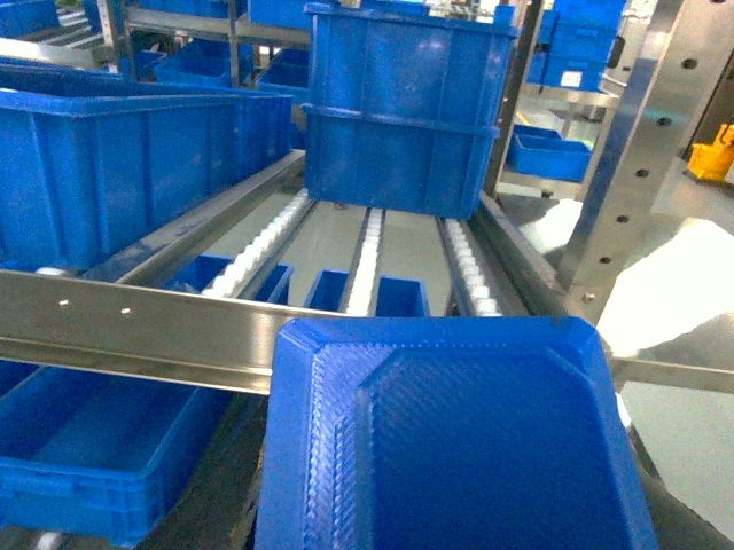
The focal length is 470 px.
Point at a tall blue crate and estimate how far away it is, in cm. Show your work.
Position in the image: (404, 109)
Edges: (307, 94), (495, 124)
Apparent span = √((495 - 307)² + (124 - 94)²) = 190 px
True span ≈ 32.5 cm
Distance from the camera = focal length · true span / apparent span = 470 · 32.5 / 190 = 80.4 cm
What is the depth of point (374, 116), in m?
0.795
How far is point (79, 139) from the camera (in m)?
0.427
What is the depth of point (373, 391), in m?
0.064
